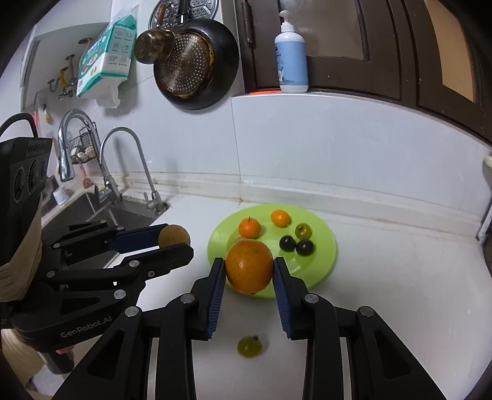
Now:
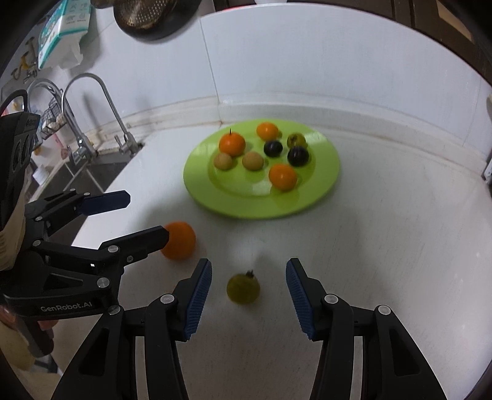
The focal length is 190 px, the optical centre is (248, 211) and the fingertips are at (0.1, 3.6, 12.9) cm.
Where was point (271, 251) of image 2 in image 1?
[273, 322]
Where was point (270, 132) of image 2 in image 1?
[282, 220]
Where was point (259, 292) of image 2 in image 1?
[261, 350]
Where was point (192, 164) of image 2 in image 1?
[215, 241]
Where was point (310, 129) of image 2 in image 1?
[316, 217]
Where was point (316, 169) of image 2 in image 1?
[317, 257]
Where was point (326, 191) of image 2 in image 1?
[322, 277]
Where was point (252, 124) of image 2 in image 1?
[268, 208]
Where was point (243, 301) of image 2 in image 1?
[248, 355]
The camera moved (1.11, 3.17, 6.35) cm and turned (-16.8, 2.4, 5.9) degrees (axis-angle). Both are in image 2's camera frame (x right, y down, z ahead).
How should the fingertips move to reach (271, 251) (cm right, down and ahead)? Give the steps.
Match in image 1: (273, 322)
Lens distortion: too large to triangulate
Depth: about 18.5 cm
Right of the camera = (x - centre x) * depth / focal length = (271 - 248) * 18.5 / 190 = 2.2 cm
Down from the camera = (y - centre y) * depth / focal length = (251 - 211) * 18.5 / 190 = 3.9 cm
Offset = (right, down, depth) - fingertips = (2.2, 3.9, 18.5) - (0.1, 3.6, 12.9) = (2.1, 0.3, 5.6) cm
If I closed now, would that point be between the fingertips? no
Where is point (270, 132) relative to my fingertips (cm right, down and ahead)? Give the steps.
Match in image 1: (282, 220)
Lens distortion: too large to triangulate
Depth: about 27.9 cm
Right of the camera: about 3.5 cm
Down from the camera: about -12.4 cm
Offset = (right, down, depth) - fingertips = (3.5, -12.4, 27.9) - (0.1, 3.6, 12.9) = (3.4, -16.0, 15.0) cm
If I closed now, would that point be between the fingertips? no
